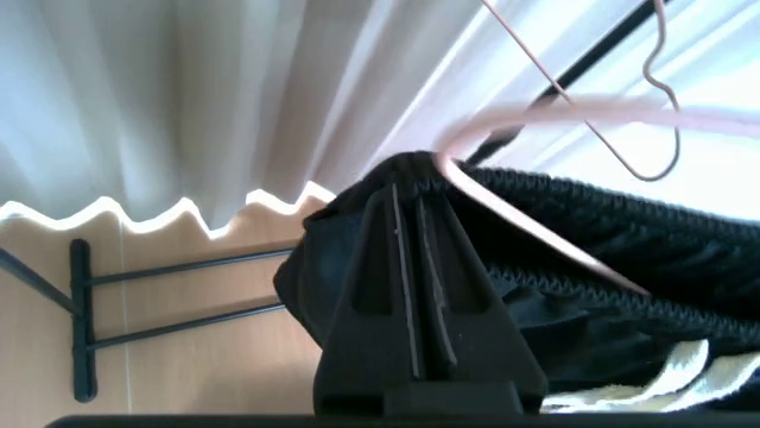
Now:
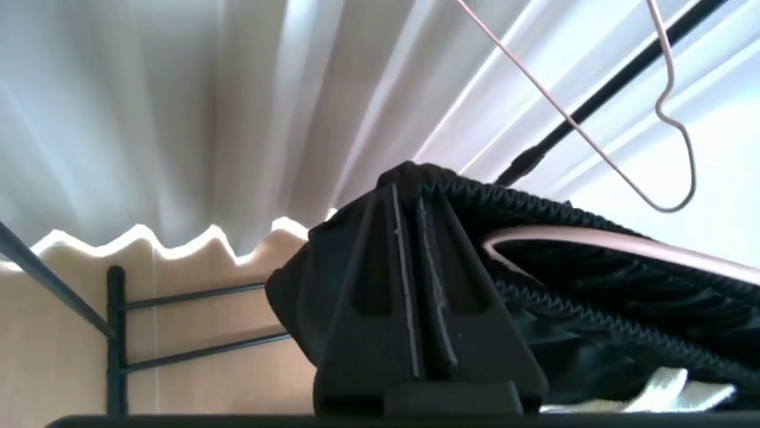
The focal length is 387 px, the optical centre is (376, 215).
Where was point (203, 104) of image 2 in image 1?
[166, 64]
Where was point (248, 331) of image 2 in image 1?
[223, 305]
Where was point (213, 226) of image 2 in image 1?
[184, 199]
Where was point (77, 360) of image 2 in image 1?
[41, 338]
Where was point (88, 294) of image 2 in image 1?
[49, 269]
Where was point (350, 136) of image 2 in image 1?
[327, 103]
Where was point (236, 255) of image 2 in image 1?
[210, 228]
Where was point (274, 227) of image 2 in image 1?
[249, 200]
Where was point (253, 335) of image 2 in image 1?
[229, 310]
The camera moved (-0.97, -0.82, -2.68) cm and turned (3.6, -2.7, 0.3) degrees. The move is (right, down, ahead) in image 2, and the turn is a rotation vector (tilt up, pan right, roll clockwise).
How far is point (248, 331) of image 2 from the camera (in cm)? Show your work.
Match in image 1: (223, 305)
Lens distortion: small
Corrected for the turn = (223, 305) rotated by (-3.6, 2.7, -0.3) degrees = (242, 330)
Parallax in x = 242 - 248 = -6 px, too small to triangulate
Estimated depth ≈ 122.8 cm
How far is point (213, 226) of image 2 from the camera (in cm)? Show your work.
Match in image 1: (184, 199)
Lens distortion: small
Corrected for the turn = (184, 199) rotated by (-3.6, 2.7, -0.3) degrees = (206, 224)
Parallax in x = 206 - 213 = -7 px, too small to triangulate
Estimated depth ≈ 119.9 cm
